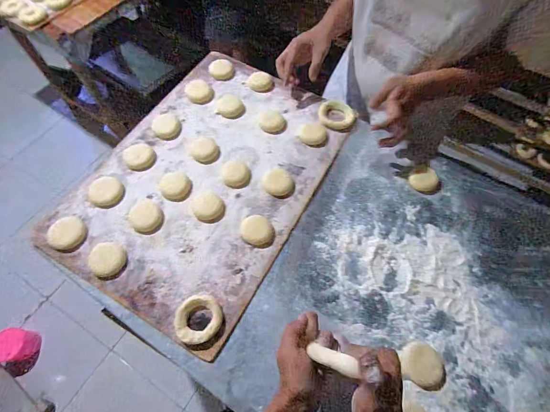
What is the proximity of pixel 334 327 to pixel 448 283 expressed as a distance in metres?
0.223

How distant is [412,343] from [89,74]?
1707mm

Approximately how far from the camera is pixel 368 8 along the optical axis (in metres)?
0.669

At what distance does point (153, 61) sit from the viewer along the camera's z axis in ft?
5.170

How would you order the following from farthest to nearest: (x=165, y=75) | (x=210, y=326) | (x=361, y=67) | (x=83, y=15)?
(x=165, y=75) > (x=83, y=15) > (x=361, y=67) > (x=210, y=326)

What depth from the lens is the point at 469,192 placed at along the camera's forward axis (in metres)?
0.628

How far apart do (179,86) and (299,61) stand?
0.296 metres

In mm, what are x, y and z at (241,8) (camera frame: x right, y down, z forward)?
(-168, -969, 1482)

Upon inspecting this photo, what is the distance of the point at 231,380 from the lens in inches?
18.26

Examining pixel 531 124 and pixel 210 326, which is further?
pixel 531 124

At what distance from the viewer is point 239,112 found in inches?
27.92

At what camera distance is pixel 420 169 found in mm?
645

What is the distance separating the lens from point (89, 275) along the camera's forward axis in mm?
528

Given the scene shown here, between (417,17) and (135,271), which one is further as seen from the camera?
(417,17)

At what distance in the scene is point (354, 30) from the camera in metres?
0.723

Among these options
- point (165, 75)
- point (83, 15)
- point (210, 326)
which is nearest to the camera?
point (210, 326)

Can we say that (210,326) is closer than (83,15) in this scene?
Yes

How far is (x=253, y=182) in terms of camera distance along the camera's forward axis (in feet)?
2.027

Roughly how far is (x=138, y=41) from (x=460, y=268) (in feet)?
5.403

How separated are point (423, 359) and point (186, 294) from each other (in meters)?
0.396

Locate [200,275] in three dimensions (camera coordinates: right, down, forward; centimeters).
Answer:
(-13.1, 12.1, 52.9)

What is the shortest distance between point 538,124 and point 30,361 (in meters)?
1.795

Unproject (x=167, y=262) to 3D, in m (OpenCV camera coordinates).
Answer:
(-0.192, 0.101, 0.536)
